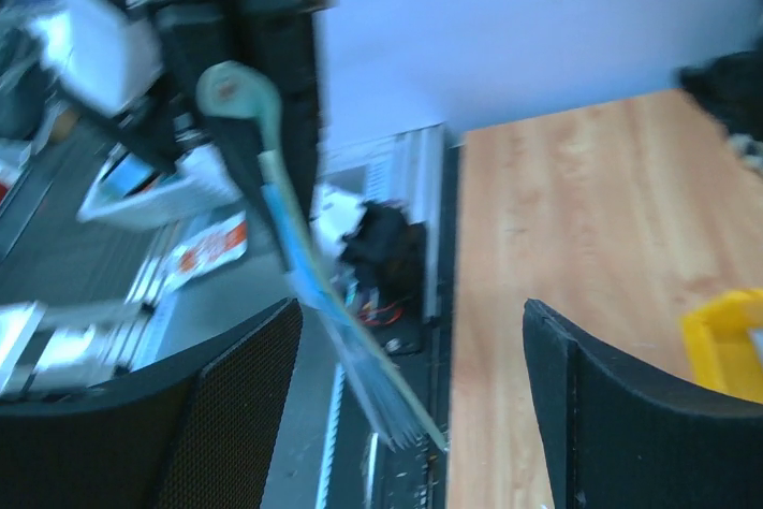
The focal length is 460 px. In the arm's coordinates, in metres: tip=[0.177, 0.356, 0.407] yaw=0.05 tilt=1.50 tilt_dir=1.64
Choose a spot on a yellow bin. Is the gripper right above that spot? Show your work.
Yellow bin: at (730, 374)
Spot straight below the gripper: (536, 495)
Gap right in the image ≈ 0.201 m
Gap up in the image ≈ 0.093 m
Image right, in the arm's axes = (cos(yaw), sin(yaw)) = (cos(0.05), sin(0.05)) = (0.999, 0.050)
Image up, in the arm's axes = (-sin(yaw), cos(yaw)) = (-0.050, 0.999)
Move = gap right × image right + gap up × image up = 0.201 × (0.999, 0.050) + 0.093 × (-0.050, 0.999) = (0.196, 0.103) m
New position = tip + move = (0.177, 0.356) + (0.196, 0.103) = (0.373, 0.459) m
Length of the move = √(0.196² + 0.103²) = 0.221 m
Lined up (within 0.02 m)? 0.221 ≥ 0.02, so no
